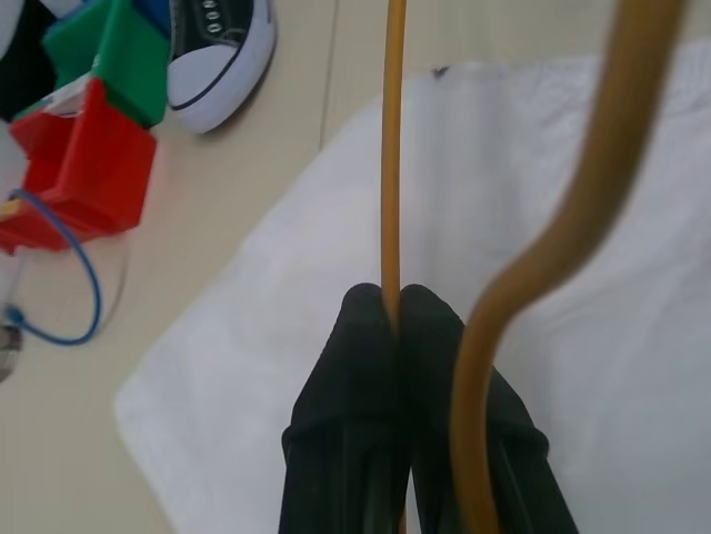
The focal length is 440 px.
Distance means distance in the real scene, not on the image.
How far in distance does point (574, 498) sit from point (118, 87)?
45.5cm

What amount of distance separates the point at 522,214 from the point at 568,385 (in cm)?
8.1

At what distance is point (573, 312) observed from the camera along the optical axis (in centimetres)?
18.8

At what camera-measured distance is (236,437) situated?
0.818ft

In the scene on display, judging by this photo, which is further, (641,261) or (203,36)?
(203,36)

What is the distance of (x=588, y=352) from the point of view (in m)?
0.18

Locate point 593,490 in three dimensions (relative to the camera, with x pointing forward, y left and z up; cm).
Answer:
(16.5, -9.1, -8.4)

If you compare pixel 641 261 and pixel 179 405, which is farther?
pixel 179 405

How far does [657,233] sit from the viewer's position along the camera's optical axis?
0.598ft

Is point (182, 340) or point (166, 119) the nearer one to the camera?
point (182, 340)

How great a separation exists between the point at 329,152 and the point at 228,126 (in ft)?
0.50

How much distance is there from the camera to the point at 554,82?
0.23m

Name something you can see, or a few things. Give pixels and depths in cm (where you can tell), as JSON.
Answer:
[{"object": "hanger", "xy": [391, 167]}, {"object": "sneaker", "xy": [217, 56], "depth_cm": 34.8}]

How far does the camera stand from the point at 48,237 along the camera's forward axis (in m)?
0.40

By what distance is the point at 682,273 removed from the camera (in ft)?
0.57

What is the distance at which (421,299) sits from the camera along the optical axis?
8.3cm

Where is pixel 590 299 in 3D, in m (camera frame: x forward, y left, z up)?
(0.186, -0.101, -0.013)

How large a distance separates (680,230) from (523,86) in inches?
4.38
